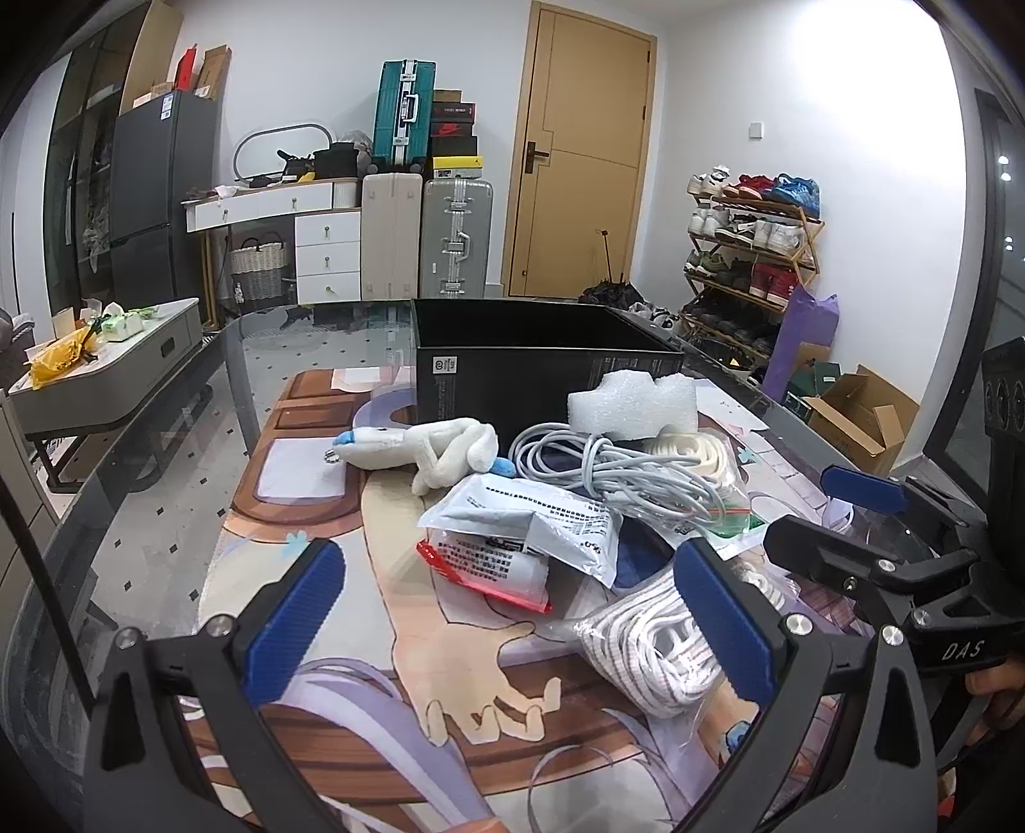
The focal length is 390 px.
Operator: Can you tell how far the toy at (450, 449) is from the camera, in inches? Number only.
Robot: 7.9
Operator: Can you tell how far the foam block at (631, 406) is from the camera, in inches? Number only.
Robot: 8.4
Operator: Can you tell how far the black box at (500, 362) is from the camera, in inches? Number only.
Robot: 8.6
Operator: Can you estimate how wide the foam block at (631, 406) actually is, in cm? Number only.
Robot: 3.9
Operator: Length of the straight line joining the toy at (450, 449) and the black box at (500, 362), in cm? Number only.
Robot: 5.6
